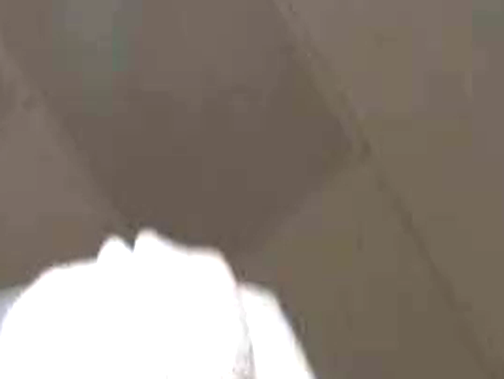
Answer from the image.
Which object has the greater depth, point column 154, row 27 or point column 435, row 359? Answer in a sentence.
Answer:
When point column 154, row 27 and point column 435, row 359 are compared by camera distance, the farther is point column 435, row 359.
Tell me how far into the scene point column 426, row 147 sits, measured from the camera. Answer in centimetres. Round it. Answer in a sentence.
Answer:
The distance between the lens and point column 426, row 147 is 83 centimeters.
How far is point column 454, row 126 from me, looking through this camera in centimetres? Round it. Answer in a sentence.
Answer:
Judging by eye, point column 454, row 126 is 82 centimeters from the camera.
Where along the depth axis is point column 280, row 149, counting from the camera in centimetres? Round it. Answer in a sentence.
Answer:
In camera coordinates, point column 280, row 149 has a depth of 82 centimeters.
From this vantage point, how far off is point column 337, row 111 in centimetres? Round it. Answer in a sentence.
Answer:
The camera's distance to point column 337, row 111 comes out to 81 centimeters.
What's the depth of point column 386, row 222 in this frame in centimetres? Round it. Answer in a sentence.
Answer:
Judging by eye, point column 386, row 222 is 86 centimeters from the camera.
